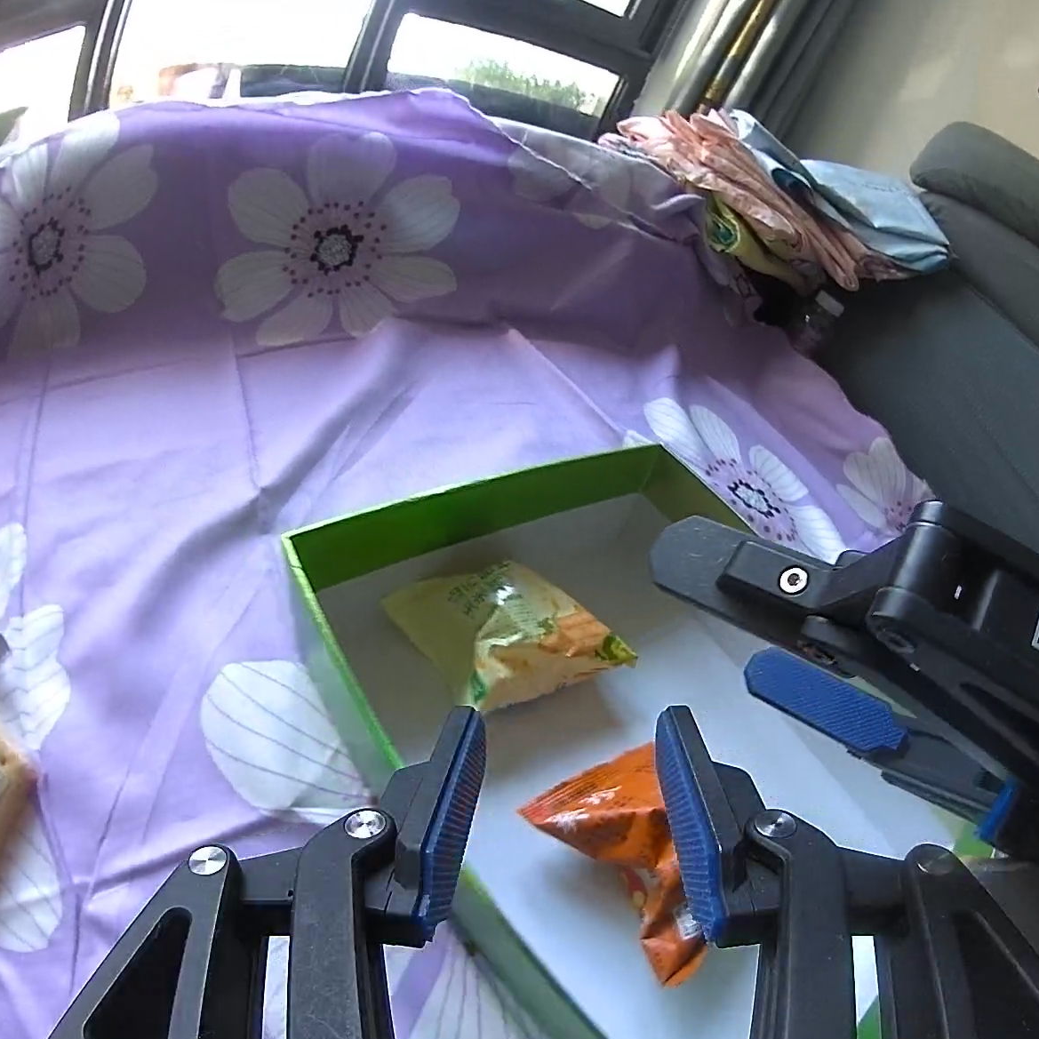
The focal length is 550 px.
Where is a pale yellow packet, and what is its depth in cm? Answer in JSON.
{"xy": [502, 635], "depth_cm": 21.6}
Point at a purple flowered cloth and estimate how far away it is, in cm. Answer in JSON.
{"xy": [167, 334], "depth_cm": 32.2}
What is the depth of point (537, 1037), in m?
0.141
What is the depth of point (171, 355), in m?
0.308
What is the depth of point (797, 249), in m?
0.560
